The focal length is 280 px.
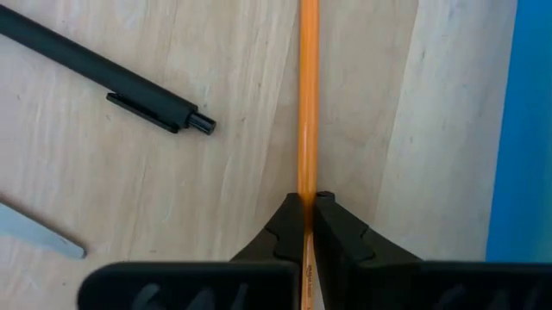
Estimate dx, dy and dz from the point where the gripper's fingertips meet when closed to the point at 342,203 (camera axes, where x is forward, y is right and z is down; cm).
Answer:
(0.3, 1.6, 0.0)

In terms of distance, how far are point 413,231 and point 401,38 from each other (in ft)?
0.25

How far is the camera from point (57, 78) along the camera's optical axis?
0.11m

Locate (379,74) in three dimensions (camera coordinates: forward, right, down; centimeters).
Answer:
(11.1, 4.1, -3.3)

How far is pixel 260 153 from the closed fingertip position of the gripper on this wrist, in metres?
0.03

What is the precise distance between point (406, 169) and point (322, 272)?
5.6 cm

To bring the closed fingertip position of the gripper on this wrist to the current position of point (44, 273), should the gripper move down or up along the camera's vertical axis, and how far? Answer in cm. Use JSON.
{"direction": "down", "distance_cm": 2.8}

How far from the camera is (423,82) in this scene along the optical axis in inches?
4.37

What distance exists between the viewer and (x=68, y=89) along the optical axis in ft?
0.36

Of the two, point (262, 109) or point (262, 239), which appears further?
point (262, 109)

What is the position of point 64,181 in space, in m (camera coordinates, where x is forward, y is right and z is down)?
(0.110, -0.084, 0.010)

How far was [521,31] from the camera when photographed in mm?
106

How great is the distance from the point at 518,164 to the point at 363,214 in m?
0.06

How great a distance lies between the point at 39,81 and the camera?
10.9 cm

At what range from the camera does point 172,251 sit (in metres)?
0.11

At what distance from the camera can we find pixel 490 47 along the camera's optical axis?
0.363ft

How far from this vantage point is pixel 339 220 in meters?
0.08

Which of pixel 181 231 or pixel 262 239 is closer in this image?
pixel 262 239

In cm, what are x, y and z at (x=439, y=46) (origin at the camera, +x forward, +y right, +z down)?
(11.1, 6.5, -4.4)

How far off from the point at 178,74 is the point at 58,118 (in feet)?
0.17

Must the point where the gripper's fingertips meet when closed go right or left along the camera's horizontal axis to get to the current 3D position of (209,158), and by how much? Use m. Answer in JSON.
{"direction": "left", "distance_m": 0.037}

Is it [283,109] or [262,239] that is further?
[283,109]

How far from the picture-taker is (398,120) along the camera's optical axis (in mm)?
111

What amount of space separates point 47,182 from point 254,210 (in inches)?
3.27

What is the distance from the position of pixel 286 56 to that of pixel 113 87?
6.7cm
